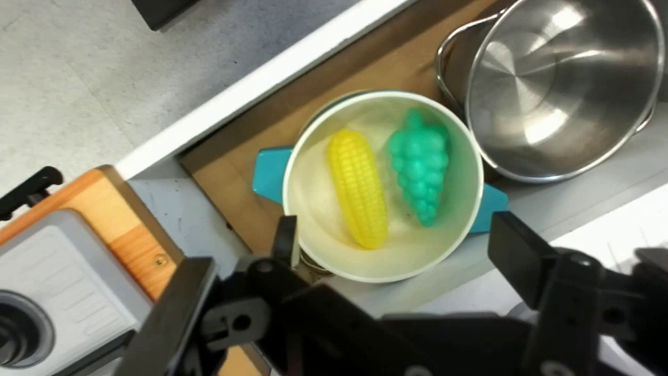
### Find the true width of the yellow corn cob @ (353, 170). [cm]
3.2 centimeters

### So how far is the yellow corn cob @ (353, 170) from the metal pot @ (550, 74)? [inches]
5.9 inches

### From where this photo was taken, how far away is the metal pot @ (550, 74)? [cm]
26.2 centimeters

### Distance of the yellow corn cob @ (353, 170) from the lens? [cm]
26.0 centimeters

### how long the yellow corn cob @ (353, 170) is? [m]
0.088 meters

